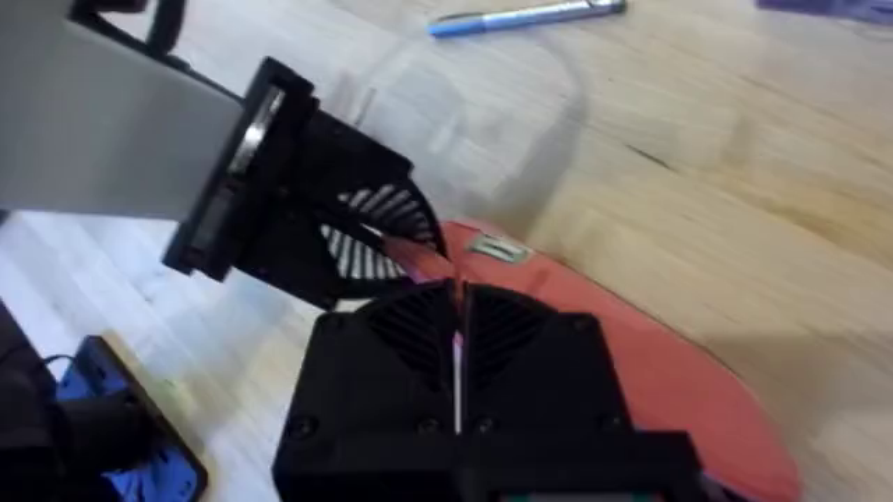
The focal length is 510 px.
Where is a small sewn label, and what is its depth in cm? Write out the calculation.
Location: (489, 244)
Edge pixels: (473, 240), (527, 257)
Size in the image = √((527 − 473)² + (257 − 240)²) = 57 px
True size ≈ 3.3 cm
Distance = focal length × true size / size in the image = 510 × 3.3 / 57 = 29.5 cm
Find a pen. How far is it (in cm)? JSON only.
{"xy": [456, 25], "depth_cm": 38.1}
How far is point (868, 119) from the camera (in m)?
0.275
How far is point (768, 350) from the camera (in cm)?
27.4
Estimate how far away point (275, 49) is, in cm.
46.3
